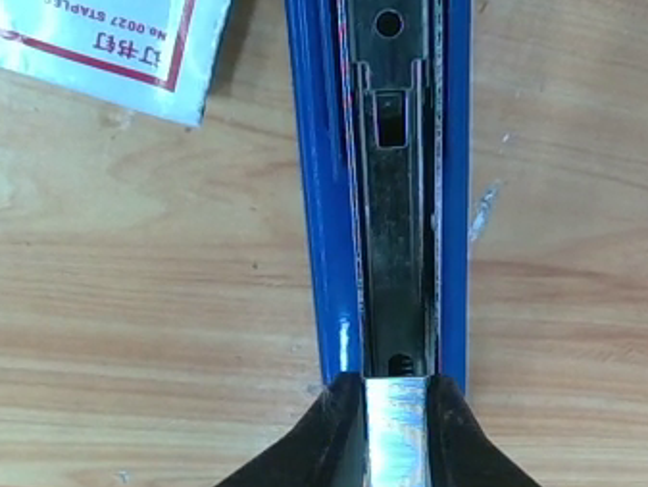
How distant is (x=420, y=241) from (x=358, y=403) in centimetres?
2.9

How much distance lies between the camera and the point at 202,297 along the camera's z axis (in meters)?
0.178

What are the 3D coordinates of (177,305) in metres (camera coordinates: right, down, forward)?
(-0.033, 0.015, 0.180)

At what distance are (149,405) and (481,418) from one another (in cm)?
8.9

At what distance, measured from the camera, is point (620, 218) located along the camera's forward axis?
16.6 centimetres

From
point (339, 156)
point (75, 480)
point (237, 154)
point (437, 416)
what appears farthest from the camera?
point (75, 480)

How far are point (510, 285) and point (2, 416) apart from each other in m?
0.133

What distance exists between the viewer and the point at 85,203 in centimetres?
16.4

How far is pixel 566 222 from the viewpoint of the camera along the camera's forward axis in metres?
0.167

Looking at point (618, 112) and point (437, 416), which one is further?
point (618, 112)

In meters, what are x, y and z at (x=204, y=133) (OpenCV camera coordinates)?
(-0.023, -0.022, 0.155)

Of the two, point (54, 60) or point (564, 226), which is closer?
point (54, 60)

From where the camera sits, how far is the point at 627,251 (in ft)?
0.562

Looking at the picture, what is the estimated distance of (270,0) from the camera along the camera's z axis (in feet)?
0.461

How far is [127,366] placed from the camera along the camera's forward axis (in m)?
0.190

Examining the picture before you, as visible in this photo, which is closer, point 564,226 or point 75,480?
point 564,226

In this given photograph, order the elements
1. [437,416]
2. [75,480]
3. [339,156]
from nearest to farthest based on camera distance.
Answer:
[437,416] < [339,156] < [75,480]

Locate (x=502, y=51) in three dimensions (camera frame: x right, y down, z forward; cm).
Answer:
(3.5, -3.7, 14.4)

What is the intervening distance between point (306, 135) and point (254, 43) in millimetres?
19

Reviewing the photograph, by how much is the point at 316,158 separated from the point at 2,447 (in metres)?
0.124

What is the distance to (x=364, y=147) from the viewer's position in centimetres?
11.8

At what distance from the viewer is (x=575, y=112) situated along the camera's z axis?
0.152 m

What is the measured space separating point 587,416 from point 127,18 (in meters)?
0.156
